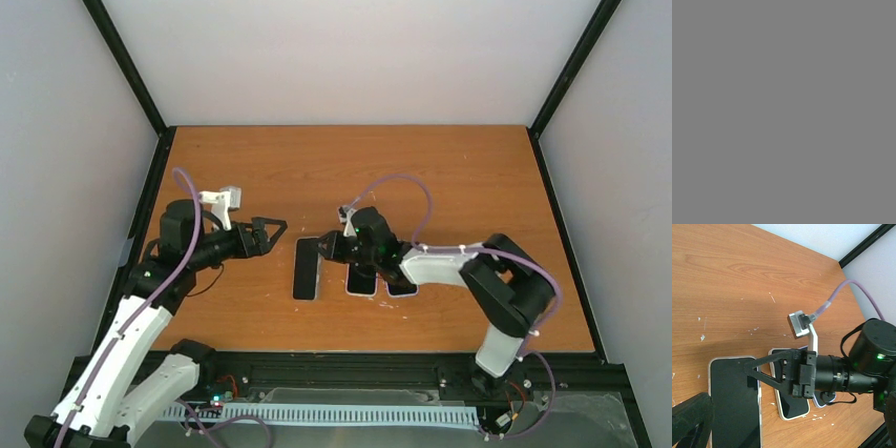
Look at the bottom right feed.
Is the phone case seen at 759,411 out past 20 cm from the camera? yes
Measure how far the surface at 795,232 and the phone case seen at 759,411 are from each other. 61.8 cm
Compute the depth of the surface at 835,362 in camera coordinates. 26.6 cm
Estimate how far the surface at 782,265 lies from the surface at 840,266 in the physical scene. 45.9 cm
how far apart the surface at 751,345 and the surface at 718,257 22.9 cm
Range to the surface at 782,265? 58.5 cm
